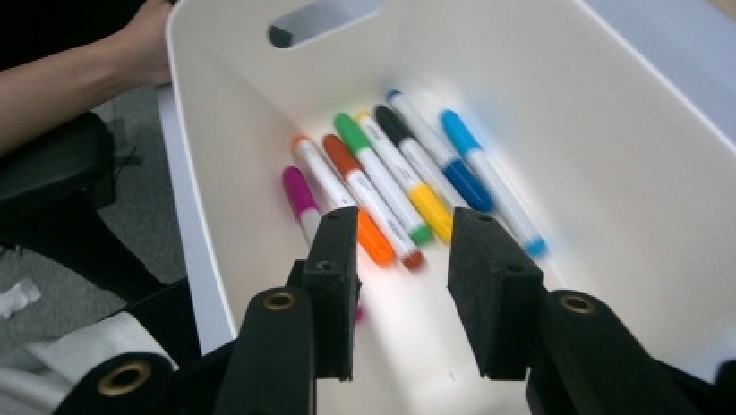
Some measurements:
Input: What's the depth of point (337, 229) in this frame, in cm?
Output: ~9.2 cm.
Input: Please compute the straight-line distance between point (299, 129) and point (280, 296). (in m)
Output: ~0.276 m.
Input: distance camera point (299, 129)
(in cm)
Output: ~33.1 cm.
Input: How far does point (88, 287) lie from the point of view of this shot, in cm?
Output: ~109.7 cm.
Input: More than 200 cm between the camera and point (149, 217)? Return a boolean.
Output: False
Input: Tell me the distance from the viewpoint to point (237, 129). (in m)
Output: ~0.253 m.
